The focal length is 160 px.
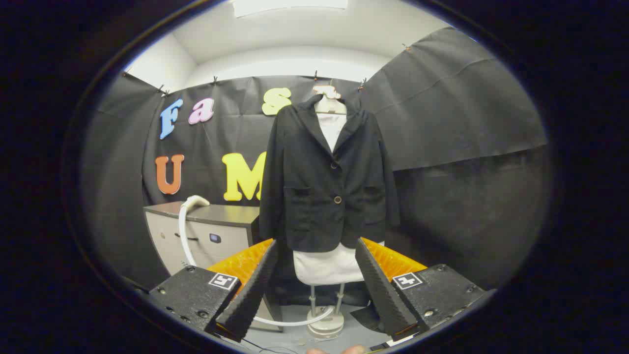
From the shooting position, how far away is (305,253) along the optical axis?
0.484m

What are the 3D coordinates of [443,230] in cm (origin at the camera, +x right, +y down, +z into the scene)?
(47.6, 22.8, 43.2)

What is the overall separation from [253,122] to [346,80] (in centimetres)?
77.0

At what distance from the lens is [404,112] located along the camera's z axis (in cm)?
59.0

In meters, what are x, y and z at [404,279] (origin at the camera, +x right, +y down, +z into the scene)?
(0.050, 0.068, 0.063)

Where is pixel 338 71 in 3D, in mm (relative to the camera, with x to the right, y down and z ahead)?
(154, -964, 940)

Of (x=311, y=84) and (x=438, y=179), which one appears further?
(x=311, y=84)

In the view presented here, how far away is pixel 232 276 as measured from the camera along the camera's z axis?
7.2cm

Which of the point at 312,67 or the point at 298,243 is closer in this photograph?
the point at 298,243

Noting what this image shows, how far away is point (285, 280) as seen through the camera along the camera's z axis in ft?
2.516

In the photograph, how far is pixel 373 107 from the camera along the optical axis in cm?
82.0

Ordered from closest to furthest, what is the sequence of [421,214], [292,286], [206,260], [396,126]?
[206,260] → [421,214] → [396,126] → [292,286]

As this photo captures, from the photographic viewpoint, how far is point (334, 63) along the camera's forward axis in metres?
0.926

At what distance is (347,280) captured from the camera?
507 millimetres

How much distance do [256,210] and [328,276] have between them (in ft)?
1.431

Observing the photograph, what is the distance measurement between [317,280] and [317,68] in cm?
147.4

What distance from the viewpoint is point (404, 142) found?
0.618 metres

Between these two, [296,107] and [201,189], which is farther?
[201,189]

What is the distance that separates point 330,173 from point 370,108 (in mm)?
664

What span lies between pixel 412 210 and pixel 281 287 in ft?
3.031

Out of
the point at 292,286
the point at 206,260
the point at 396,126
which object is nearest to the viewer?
the point at 206,260

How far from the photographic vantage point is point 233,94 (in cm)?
75.8

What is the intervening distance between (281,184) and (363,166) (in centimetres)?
28.4
